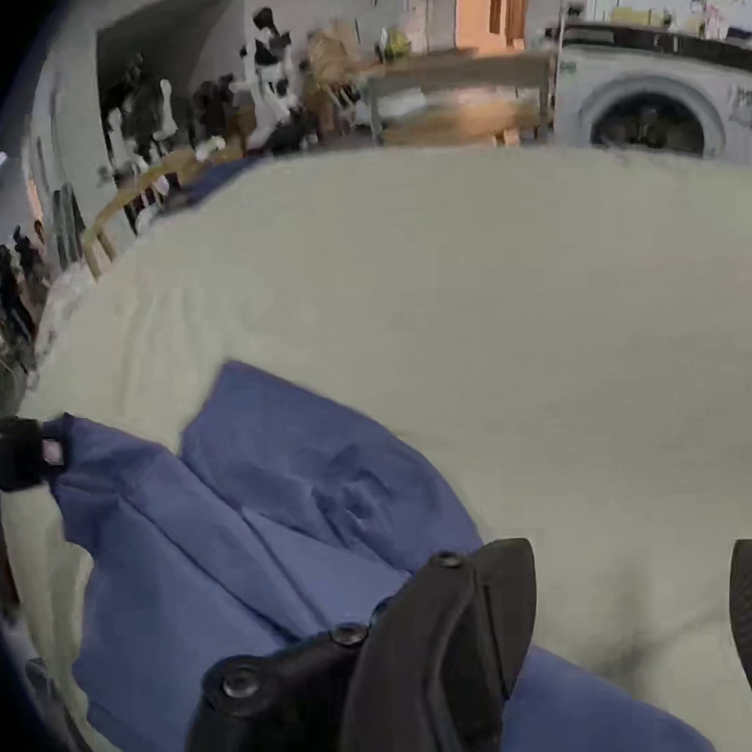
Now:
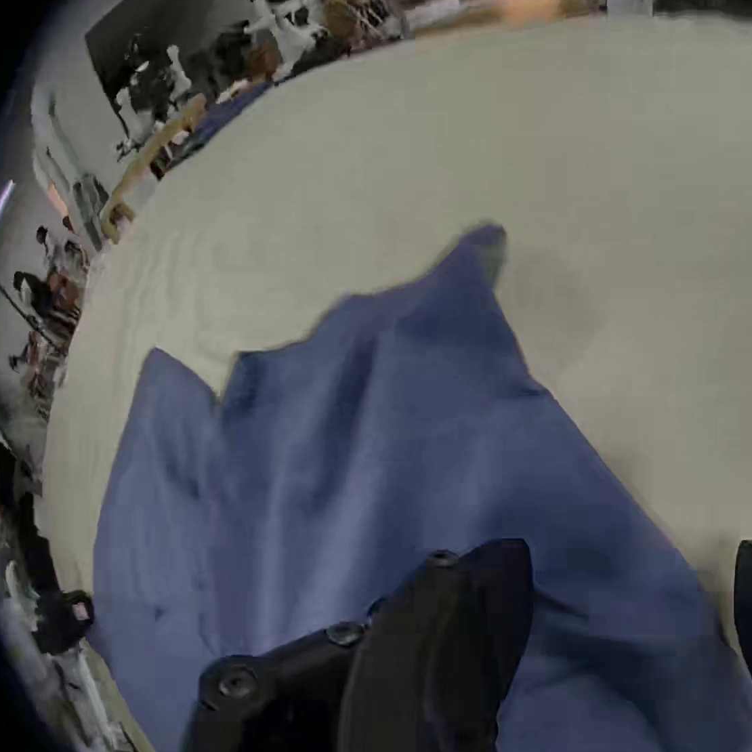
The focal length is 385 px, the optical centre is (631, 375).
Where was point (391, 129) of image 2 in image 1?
[376, 242]
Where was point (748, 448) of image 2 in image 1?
[602, 458]
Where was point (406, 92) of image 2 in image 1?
[385, 209]
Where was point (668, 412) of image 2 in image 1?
[554, 438]
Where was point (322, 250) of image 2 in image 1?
[329, 331]
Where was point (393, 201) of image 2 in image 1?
[382, 303]
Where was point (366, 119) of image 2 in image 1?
[353, 228]
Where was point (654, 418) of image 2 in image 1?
[546, 442]
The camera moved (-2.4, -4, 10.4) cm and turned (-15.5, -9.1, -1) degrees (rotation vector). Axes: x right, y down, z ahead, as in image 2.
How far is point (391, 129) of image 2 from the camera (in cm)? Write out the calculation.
Match in image 1: (376, 242)
Lens distortion: too large to triangulate
Estimated depth ≈ 25.5 cm
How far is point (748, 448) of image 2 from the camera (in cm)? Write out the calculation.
Match in image 1: (602, 458)
Lens distortion: small
With the camera's turn undone = (602, 458) rotated by (15.5, 9.1, 1) degrees = (663, 352)
Disparity in y = 352 − 448 = -96 px
Pixels from centre = 352 − 375 = -23 px
Depth = (focal length × move down − pixels from centre × move ahead) / disparity = (385 × (-4) − (-23) × 10.4) / (-96) = (-1540 − (-239.2)) / (-96) = -1300.8 / (-96) = 13.5 cm
